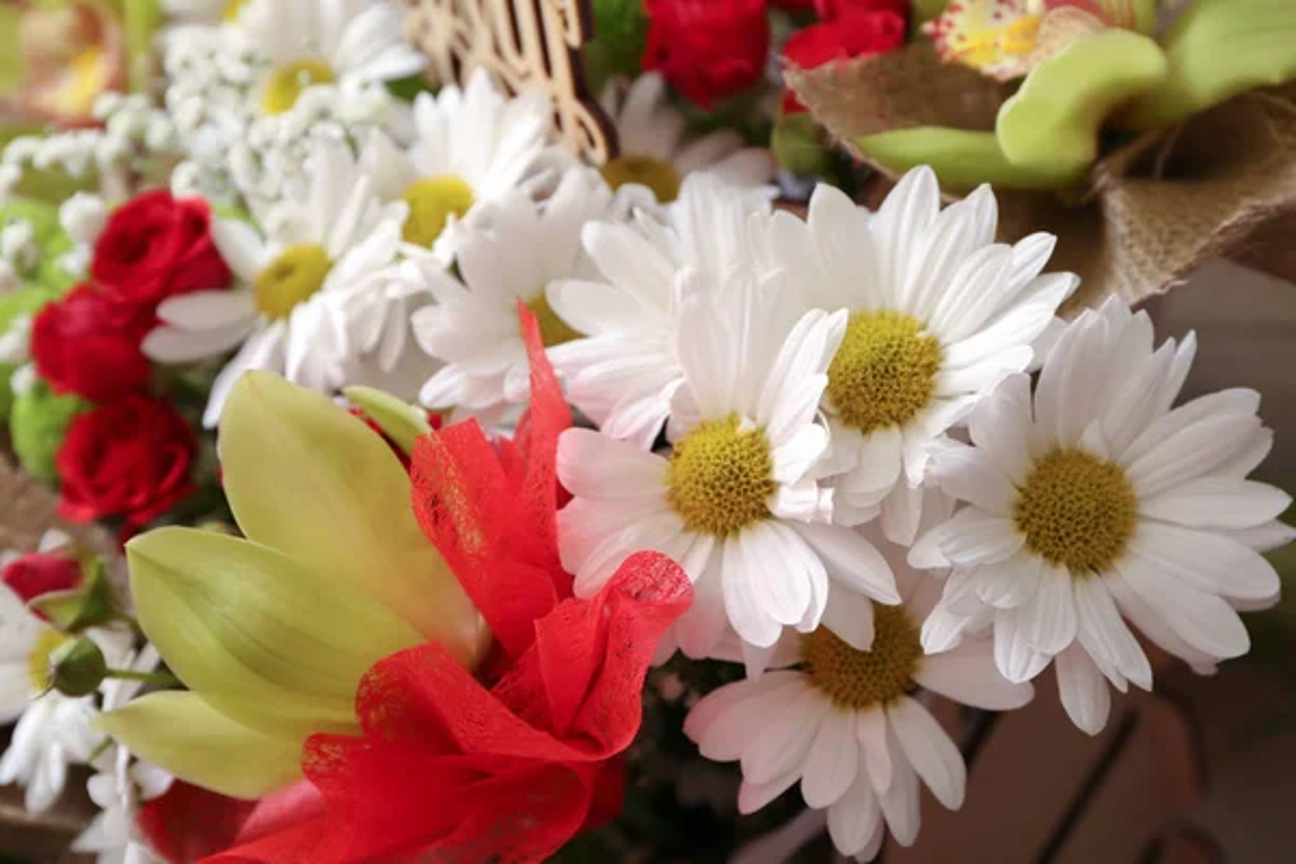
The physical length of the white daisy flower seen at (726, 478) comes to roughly 6.1 cm.
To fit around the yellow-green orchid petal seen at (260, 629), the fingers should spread 2.6 cm.
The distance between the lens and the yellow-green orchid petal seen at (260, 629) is 26.6 cm.
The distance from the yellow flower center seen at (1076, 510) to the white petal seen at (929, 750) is 4.8 cm.
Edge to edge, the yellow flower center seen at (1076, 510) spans 1.9 cm.
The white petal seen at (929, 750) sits 28.3 cm from the camera.
